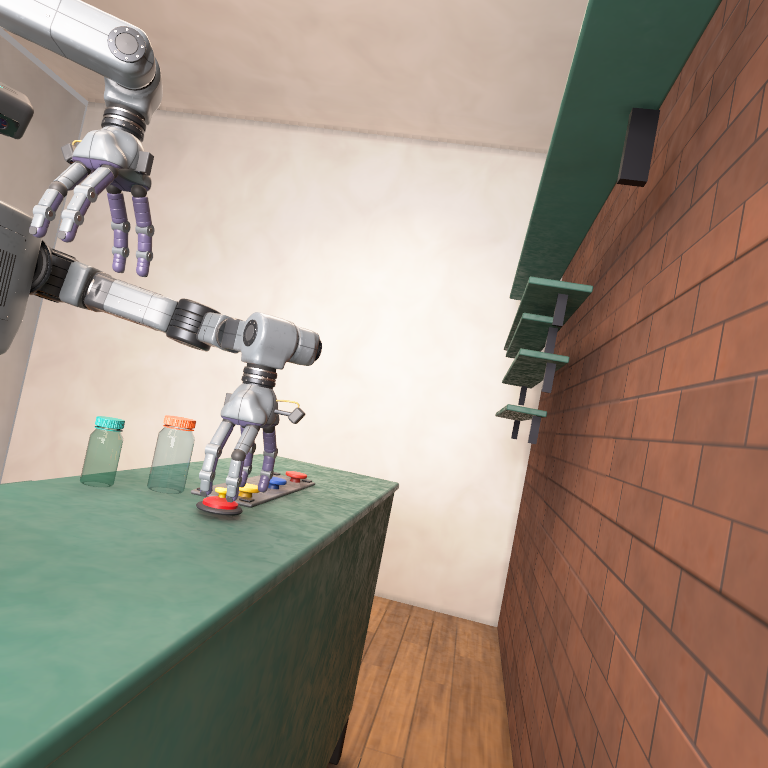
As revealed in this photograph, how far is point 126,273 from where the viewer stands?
3997mm

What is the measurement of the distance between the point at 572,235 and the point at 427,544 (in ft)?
6.98

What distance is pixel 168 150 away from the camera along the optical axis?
4021 millimetres

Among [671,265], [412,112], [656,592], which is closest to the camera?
[656,592]

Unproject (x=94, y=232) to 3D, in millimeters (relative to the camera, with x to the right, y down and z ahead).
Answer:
(-2089, -1093, 4064)

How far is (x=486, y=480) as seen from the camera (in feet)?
11.46

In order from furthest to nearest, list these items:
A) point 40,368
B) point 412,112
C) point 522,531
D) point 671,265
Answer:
point 40,368, point 412,112, point 522,531, point 671,265

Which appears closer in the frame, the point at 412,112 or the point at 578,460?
the point at 578,460

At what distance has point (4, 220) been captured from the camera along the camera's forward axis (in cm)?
110.7

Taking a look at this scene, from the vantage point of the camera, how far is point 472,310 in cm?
358.9

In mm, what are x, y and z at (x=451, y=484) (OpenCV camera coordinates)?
(422, 629, 3524)

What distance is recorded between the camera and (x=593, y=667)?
1260mm

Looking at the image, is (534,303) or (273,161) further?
(273,161)

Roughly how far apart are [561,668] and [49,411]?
3820 mm

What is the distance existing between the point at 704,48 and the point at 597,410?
967mm

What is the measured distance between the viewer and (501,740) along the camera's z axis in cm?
216.2

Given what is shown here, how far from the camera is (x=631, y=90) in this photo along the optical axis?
1.24 m

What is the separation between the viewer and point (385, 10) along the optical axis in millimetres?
2595

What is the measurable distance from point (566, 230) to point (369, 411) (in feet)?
6.14

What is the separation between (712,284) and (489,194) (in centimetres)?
284.5

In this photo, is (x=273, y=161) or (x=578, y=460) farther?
(x=273, y=161)

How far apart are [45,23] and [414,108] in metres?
2.96

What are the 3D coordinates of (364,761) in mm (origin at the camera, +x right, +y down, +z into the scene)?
(-65, 1252, 1868)
